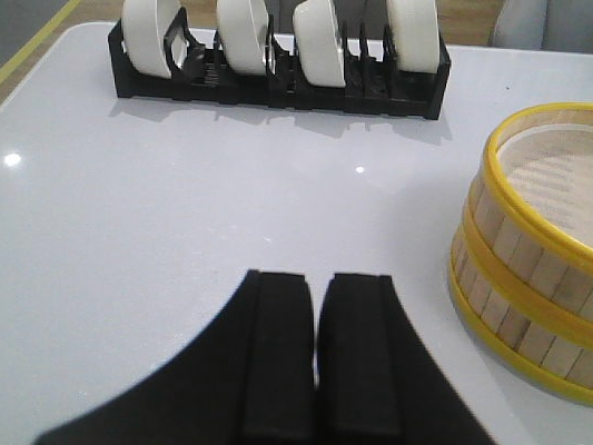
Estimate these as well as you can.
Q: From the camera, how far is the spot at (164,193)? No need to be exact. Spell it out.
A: fifty-five centimetres
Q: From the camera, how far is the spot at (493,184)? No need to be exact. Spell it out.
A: thirty-eight centimetres
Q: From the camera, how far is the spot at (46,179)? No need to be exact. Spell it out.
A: fifty-five centimetres
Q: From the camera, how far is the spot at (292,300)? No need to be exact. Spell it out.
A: eleven centimetres
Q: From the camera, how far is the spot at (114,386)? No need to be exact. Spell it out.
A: thirty-nine centimetres
